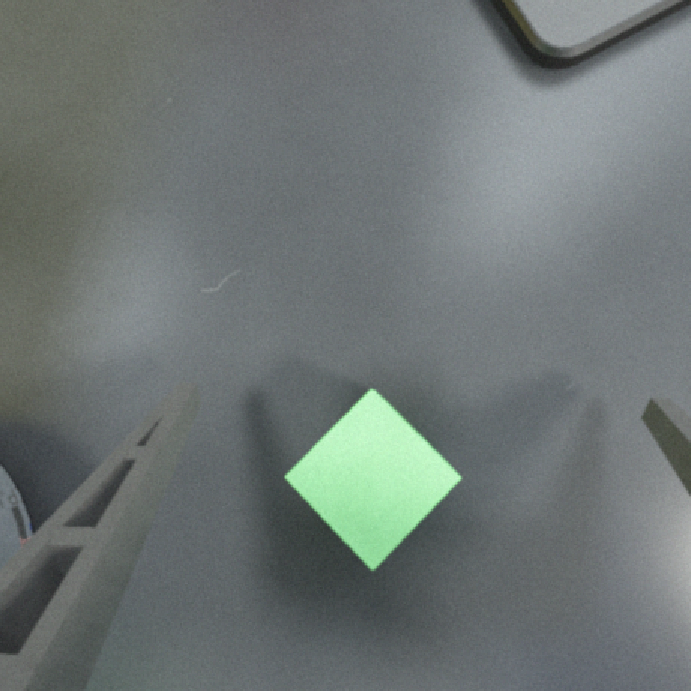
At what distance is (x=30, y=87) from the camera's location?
0.154 meters

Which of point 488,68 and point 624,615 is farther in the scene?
point 488,68

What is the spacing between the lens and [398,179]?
0.449 ft

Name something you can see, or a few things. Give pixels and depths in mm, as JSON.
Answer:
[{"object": "cube", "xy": [373, 478], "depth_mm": 101}]

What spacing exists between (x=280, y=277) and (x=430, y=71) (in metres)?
0.079

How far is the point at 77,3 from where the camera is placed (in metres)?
0.156

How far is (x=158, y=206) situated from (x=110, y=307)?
34mm

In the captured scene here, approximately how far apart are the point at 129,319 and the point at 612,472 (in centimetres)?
14.3

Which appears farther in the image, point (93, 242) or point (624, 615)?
point (93, 242)

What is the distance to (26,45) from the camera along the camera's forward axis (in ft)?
0.512

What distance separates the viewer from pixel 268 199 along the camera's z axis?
0.461ft

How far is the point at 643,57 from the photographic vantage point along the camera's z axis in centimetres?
13.3

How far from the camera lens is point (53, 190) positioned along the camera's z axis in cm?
14.8

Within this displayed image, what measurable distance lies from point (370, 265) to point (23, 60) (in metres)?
0.136

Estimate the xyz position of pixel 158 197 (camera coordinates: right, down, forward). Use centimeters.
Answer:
(-5.8, -4.6, 14.4)

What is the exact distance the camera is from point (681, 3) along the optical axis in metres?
0.129

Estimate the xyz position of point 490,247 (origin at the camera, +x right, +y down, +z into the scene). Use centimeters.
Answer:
(4.2, -2.9, 13.1)
